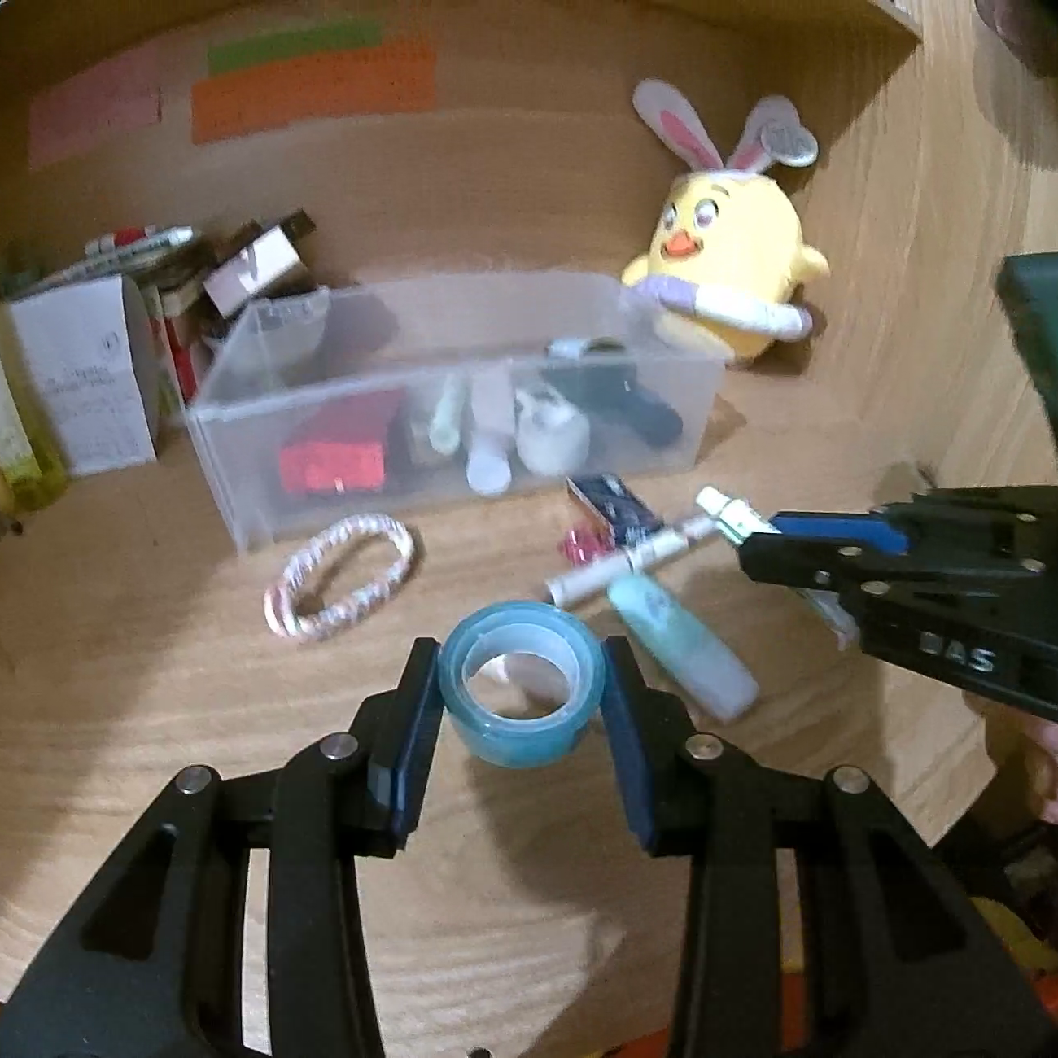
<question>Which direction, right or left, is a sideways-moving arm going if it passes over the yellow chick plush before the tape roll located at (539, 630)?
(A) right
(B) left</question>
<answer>(B)</answer>
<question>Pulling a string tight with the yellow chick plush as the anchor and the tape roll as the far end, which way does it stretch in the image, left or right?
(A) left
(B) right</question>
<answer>(A)</answer>
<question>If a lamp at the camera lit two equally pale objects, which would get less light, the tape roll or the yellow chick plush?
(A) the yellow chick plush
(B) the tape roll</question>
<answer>(A)</answer>
